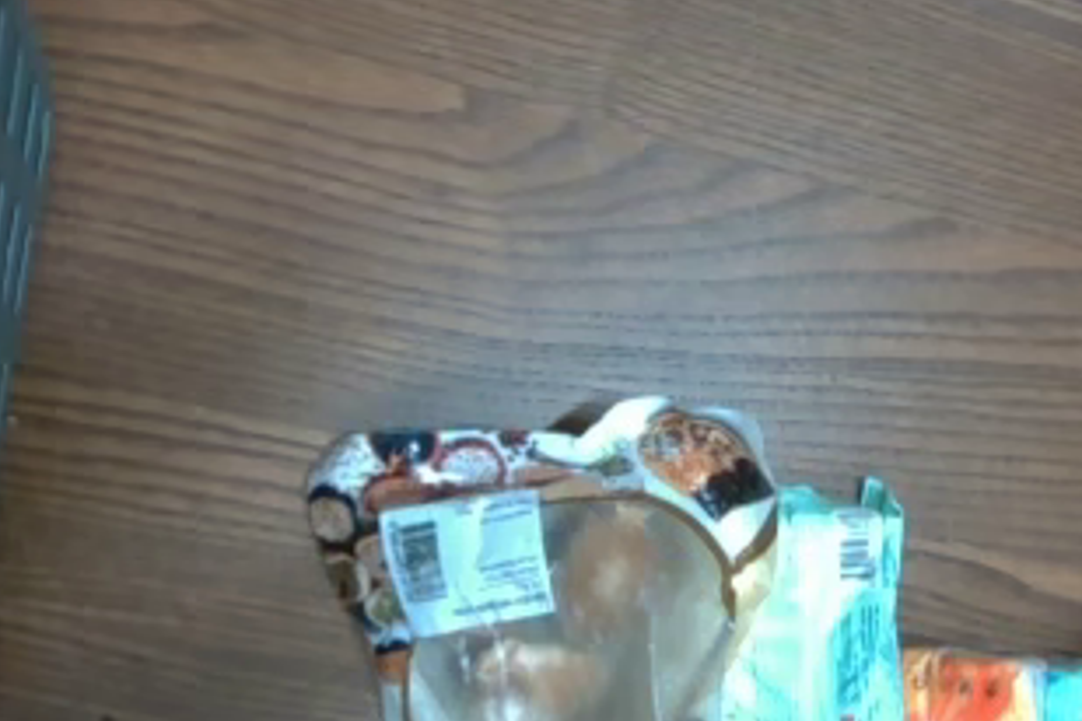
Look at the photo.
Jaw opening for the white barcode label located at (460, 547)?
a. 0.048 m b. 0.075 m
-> a
